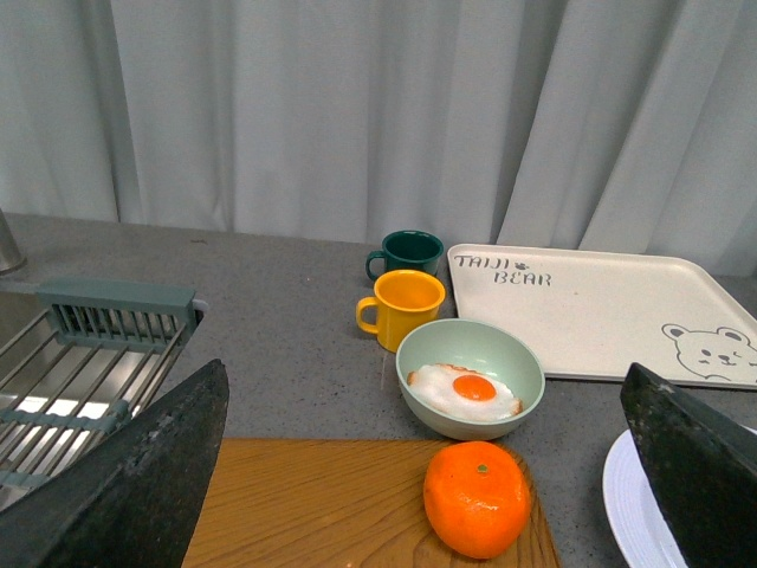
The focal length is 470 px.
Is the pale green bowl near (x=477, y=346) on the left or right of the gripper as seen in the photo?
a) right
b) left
a)
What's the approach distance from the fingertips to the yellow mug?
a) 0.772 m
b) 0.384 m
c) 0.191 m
b)
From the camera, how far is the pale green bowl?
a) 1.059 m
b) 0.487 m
b)
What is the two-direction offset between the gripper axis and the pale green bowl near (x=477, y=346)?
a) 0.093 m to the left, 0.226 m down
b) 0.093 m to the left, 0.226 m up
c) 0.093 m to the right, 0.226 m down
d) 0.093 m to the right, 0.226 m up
c)
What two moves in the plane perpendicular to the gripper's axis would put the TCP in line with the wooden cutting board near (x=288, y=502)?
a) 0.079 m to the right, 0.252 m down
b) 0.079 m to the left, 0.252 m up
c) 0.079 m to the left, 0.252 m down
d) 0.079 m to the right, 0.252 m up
c)
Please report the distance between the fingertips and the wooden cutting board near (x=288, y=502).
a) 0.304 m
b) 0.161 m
a)
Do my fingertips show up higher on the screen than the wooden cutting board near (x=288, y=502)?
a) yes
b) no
a)
